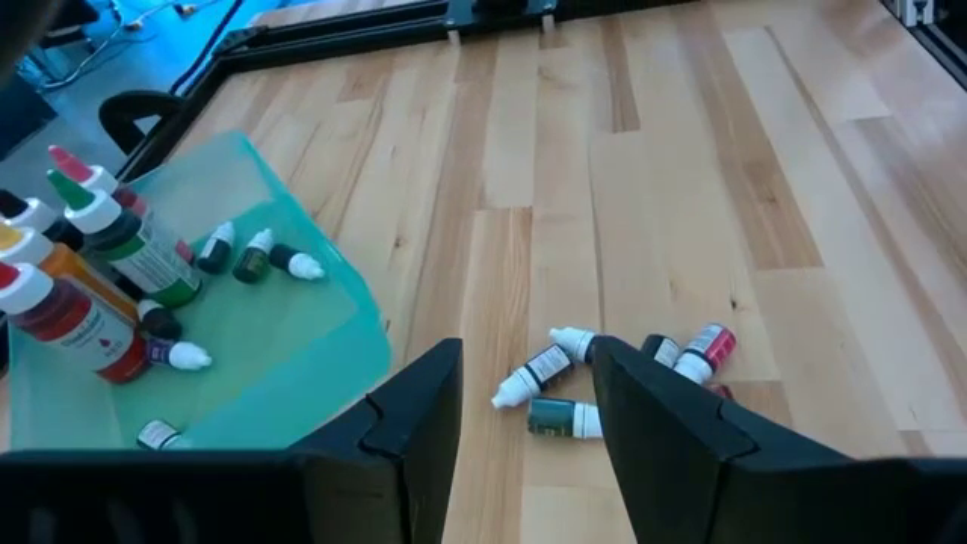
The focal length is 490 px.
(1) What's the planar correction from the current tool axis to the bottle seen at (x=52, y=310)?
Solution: Shift 26.4 centimeters left and 5.9 centimeters down.
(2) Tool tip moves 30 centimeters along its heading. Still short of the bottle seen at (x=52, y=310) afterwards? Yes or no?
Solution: No.
